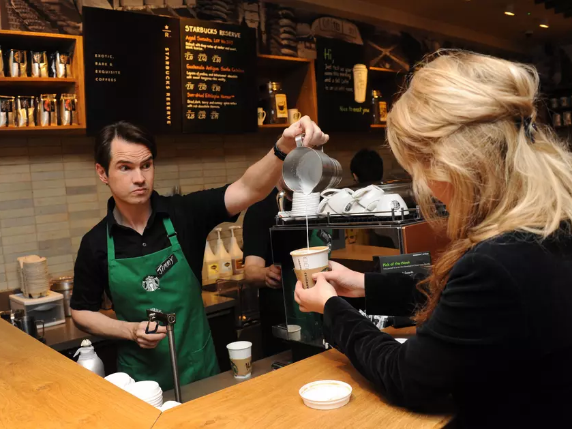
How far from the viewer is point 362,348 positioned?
117 centimetres

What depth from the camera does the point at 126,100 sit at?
3.52 m

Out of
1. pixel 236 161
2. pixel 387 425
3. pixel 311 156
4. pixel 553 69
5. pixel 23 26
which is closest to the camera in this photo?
pixel 387 425

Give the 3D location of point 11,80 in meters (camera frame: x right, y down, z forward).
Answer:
(-1.52, -0.74, 3.09)

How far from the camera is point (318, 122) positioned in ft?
15.2

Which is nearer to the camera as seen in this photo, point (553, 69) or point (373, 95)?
point (373, 95)

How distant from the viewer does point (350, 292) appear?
1599mm

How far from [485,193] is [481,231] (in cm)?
7

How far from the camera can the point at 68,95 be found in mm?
3331

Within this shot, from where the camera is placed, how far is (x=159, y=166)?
408 centimetres

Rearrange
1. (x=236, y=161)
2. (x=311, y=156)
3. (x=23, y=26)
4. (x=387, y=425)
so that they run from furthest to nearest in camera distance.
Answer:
(x=236, y=161) > (x=23, y=26) > (x=311, y=156) > (x=387, y=425)

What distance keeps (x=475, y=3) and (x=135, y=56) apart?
3579 millimetres

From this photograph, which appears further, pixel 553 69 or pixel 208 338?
pixel 553 69

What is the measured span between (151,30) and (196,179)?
1137 mm

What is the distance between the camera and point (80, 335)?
286 centimetres

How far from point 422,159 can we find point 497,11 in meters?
5.46

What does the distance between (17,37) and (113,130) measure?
1308 millimetres

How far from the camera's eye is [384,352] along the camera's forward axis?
44.1 inches

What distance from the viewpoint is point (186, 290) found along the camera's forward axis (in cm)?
234

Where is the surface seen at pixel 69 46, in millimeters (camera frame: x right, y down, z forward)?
(-1296, -1010, 3349)

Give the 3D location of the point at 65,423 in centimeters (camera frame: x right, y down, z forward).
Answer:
(-46, 44, 117)

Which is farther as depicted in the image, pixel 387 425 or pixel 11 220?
pixel 11 220

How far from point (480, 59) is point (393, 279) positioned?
672mm
